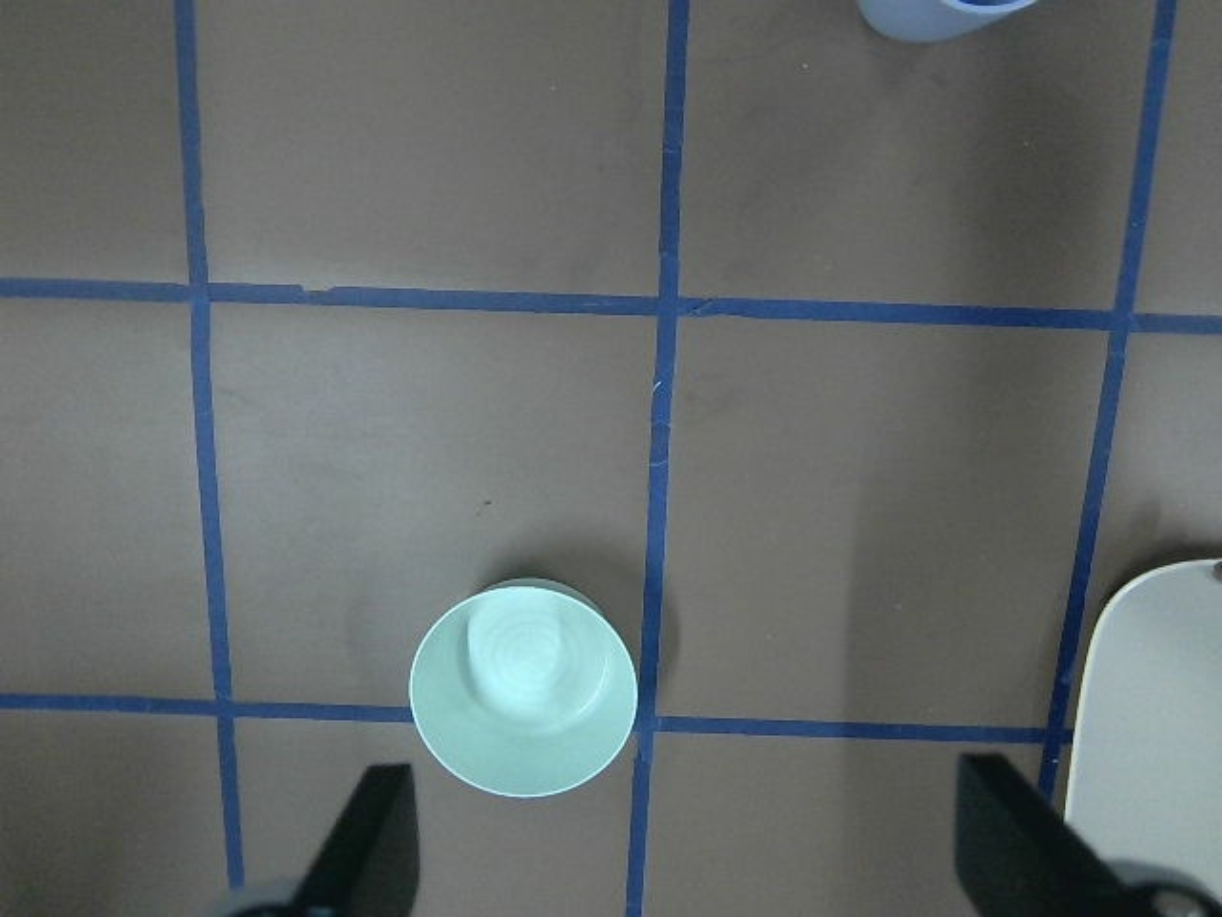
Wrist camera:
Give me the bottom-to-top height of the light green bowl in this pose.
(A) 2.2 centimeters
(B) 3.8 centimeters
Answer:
B
